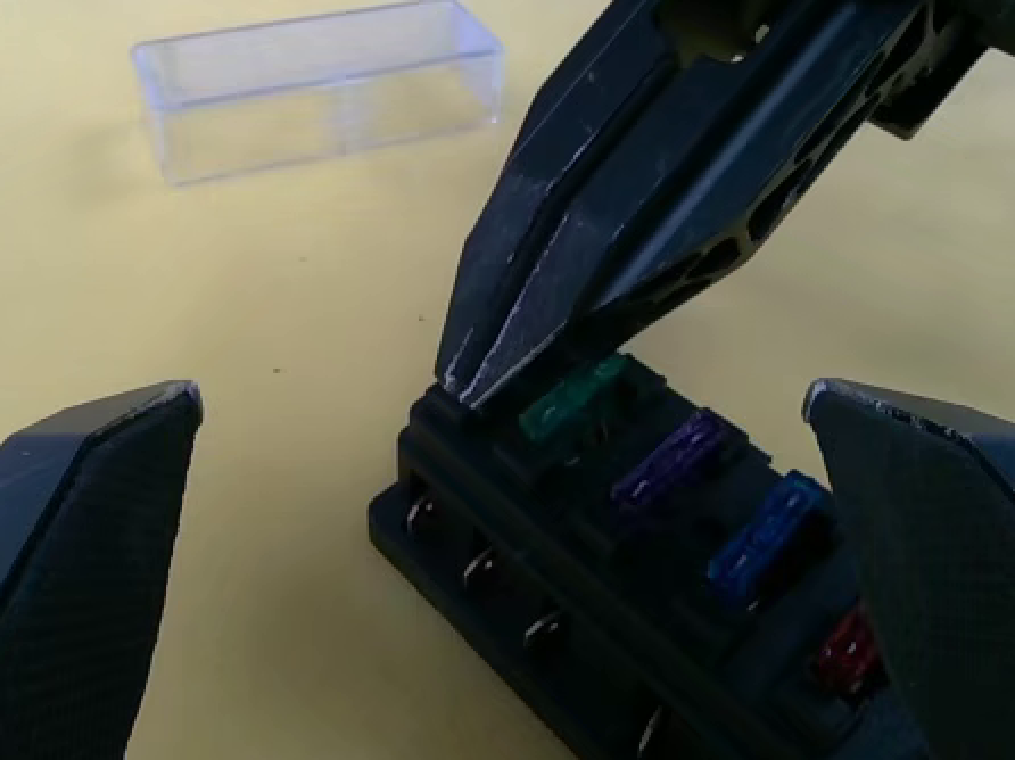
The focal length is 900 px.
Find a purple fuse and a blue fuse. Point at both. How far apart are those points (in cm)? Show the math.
Purple fuse: at (704, 433), depth ~ 12.3 cm
Blue fuse: at (740, 567), depth ~ 11.4 cm
Difference in the image plane ~ 1.6 cm
Depth difference = 12.3 - 11.4 = 0.9 cm
Distance = sqrt(difference in the image plane**2 + depth difference**2) = sqrt(1.6**2 + 0.9**2) = 1.8 cm
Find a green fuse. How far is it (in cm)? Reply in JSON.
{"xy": [567, 399], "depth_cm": 12.5}
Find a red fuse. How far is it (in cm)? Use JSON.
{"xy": [845, 665], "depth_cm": 10.6}
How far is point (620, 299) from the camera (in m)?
0.107
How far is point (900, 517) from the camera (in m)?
0.083
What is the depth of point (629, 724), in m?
0.120
